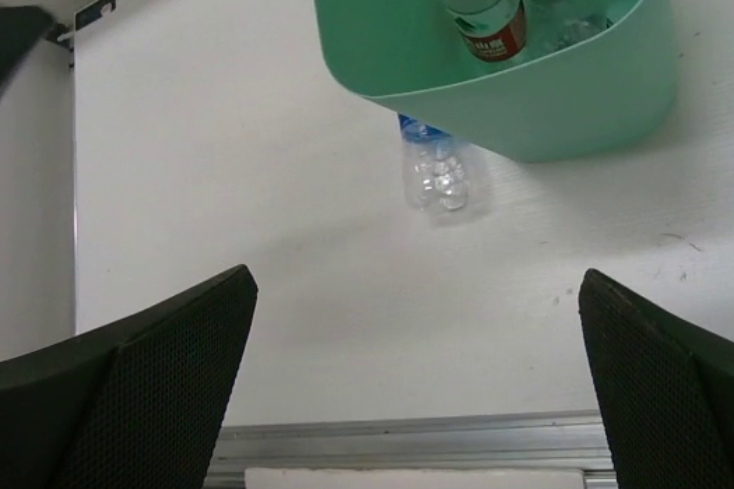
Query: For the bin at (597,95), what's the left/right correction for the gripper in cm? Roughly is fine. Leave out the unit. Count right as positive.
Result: 11
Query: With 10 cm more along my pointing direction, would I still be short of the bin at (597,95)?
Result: yes
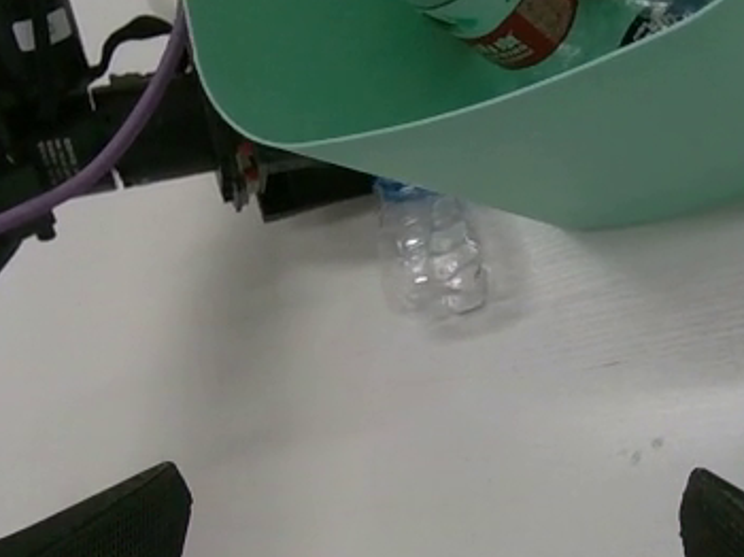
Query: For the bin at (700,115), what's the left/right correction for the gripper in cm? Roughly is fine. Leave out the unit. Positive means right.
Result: 9
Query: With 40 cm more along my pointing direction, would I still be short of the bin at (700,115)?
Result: no
